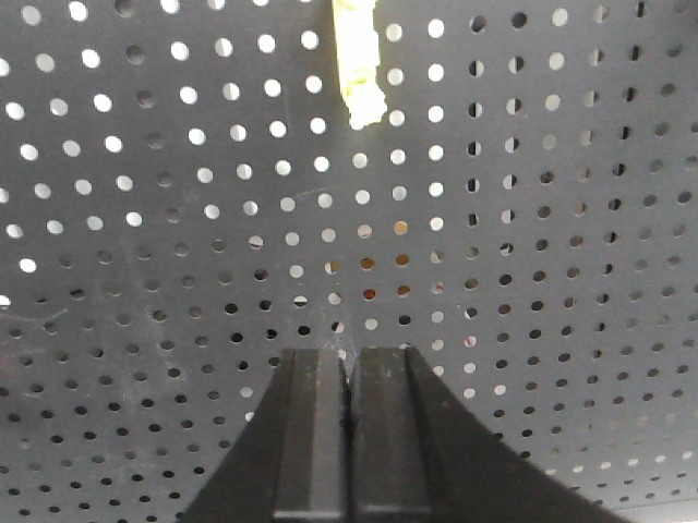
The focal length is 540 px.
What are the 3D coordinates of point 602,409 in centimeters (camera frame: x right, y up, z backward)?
(13.7, -8.8, -29.1)

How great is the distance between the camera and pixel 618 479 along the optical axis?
1.040 ft

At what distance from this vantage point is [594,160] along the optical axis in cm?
23.1

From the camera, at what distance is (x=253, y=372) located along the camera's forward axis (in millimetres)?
258

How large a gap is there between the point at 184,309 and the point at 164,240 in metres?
0.035

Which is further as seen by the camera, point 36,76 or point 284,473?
point 36,76

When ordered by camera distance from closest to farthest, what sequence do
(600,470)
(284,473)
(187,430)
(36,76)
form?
1. (284,473)
2. (36,76)
3. (187,430)
4. (600,470)

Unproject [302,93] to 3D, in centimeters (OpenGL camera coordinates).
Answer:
(-1.7, 5.9, -20.9)

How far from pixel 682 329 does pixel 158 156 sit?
26.3cm

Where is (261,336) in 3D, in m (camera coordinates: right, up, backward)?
(-0.039, -0.042, -0.249)

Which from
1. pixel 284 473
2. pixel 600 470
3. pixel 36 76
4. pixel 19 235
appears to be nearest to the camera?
pixel 284 473

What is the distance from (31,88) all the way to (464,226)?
0.178m

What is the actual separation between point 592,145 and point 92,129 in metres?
0.201

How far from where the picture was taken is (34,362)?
24.9 cm

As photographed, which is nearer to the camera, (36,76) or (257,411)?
(257,411)

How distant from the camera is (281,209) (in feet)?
0.744

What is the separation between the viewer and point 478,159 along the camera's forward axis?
0.226 m

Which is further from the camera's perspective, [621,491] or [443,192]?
[621,491]

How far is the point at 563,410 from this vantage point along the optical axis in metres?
0.287

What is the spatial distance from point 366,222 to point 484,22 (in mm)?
91

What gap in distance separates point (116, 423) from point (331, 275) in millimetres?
131

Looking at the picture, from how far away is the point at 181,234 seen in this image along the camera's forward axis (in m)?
0.226

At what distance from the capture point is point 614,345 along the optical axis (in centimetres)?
27.6
